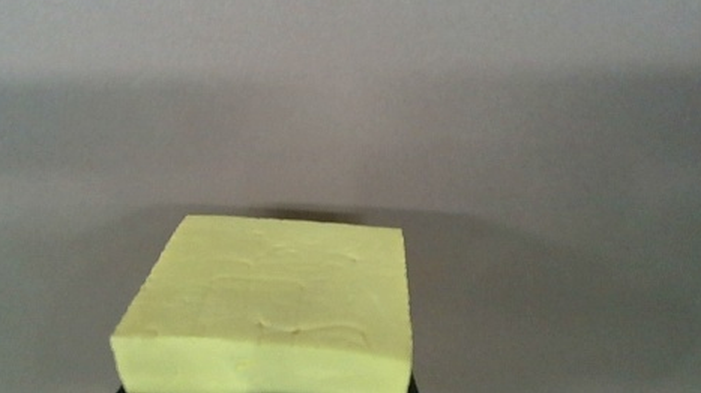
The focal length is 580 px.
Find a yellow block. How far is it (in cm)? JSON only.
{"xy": [263, 341], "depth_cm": 11.4}
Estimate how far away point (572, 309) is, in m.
0.205
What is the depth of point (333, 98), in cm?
18.5
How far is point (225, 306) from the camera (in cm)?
12.4
